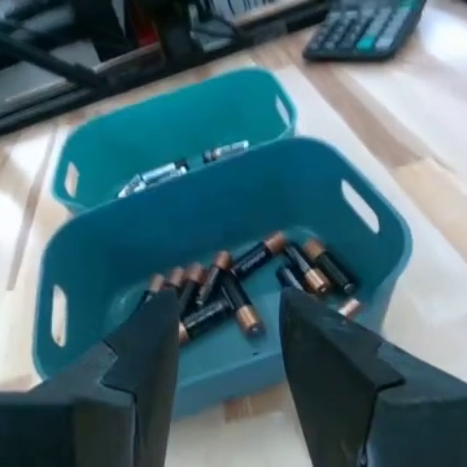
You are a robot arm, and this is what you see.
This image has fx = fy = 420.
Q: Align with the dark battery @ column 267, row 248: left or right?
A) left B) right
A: B
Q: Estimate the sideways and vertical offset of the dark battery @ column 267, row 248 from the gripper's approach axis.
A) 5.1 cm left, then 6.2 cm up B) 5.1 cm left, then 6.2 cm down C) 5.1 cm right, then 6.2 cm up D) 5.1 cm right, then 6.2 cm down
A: D
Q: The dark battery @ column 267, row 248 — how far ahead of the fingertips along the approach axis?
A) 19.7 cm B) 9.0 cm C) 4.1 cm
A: A
